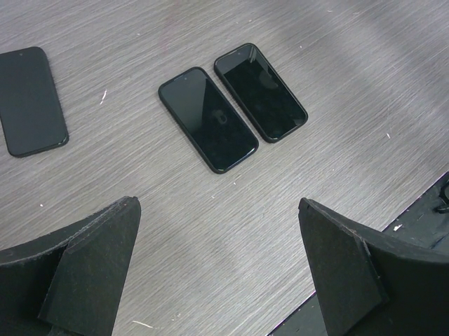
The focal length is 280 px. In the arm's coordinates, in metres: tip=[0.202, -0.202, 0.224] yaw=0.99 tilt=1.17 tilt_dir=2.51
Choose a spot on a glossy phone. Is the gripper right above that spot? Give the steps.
Glossy phone: at (31, 117)
Going straight down, the gripper lands at: (201, 230)
Gap right in the picture ≈ -0.219 m
Gap up in the picture ≈ 0.137 m
Picture right, in the arm's axes = (cos(yaw), sin(yaw)) = (cos(0.99), sin(0.99)) = (0.549, 0.836)
Picture up, in the arm's axes = (-sin(yaw), cos(yaw)) = (-0.836, 0.549)
Move = gap right × picture right + gap up × picture up = -0.219 × (0.549, 0.836) + 0.137 × (-0.836, 0.549) = (-0.235, -0.108) m
Goal = tip + move = (0.202, -0.202) + (-0.235, -0.108) = (-0.033, -0.310) m
Distance to move = √((-0.235)² + (-0.108)²) = 0.259 m
Lined up (within 0.02 m)? 0.259 ≥ 0.02, so no
